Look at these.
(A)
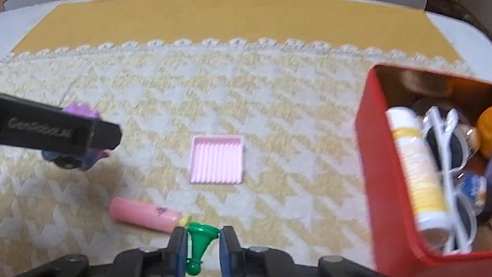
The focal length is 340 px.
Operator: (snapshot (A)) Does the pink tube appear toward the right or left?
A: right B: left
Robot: B: left
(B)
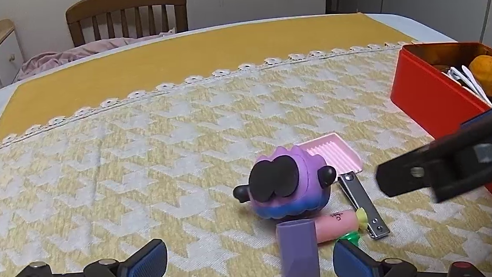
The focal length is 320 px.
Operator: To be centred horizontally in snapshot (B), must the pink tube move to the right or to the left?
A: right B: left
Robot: B: left
